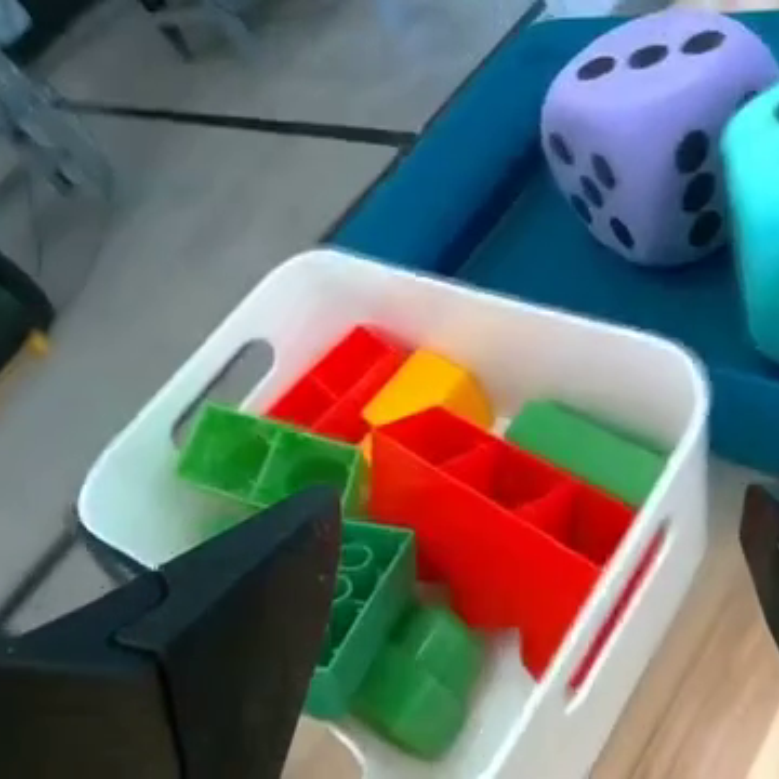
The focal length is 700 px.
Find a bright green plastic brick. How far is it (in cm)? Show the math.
Location: (377, 574)
Edge pixels: (344, 714), (385, 526)
Apparent size = √((385 − 344)² + (714 − 526)²) = 192 px
Actual size ≈ 5.5 cm
Distance from the camera = focal length × actual size / apparent size = 700 × 5.5 / 192 = 20.1 cm
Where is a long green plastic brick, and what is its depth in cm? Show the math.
Location: (555, 431)
Edge pixels: (573, 473), (598, 422)
Apparent size = √((598 − 573)² + (473 − 422)²) = 57 px
Actual size ≈ 1.9 cm
Distance from the camera = focal length × actual size / apparent size = 700 × 1.9 / 57 = 23.3 cm
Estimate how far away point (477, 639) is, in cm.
22.2
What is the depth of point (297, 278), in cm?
29.0
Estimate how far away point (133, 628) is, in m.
0.062
